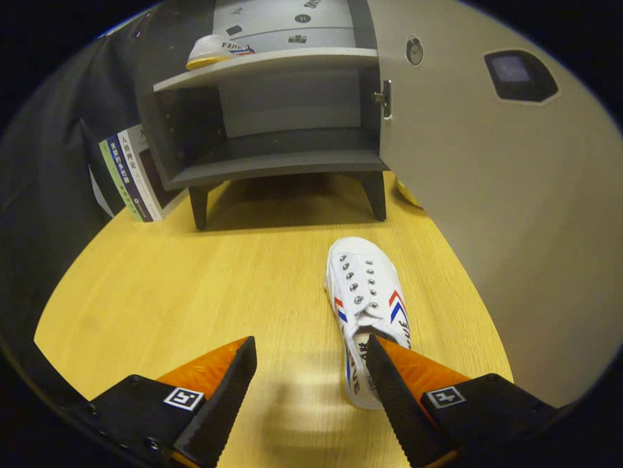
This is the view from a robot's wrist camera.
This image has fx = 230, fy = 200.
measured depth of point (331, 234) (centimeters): 35.8
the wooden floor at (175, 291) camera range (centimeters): 28.8
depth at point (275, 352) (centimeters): 20.8
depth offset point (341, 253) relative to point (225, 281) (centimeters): -6.4
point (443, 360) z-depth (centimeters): 16.9
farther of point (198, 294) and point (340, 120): point (340, 120)
